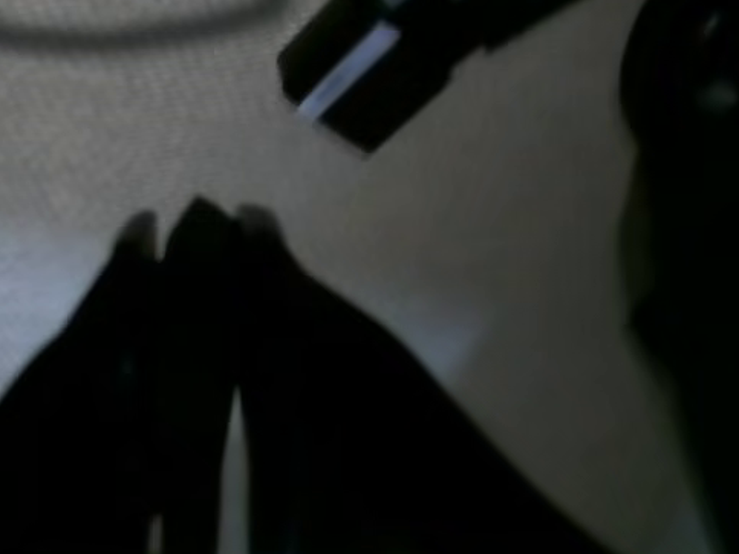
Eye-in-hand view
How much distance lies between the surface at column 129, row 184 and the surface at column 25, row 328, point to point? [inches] 7.7
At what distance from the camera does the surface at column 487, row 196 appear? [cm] 79.2
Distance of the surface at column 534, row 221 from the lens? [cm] 82.6
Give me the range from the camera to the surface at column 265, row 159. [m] 0.720
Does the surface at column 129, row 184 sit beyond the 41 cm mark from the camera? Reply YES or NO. YES
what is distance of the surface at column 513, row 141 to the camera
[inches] 29.6
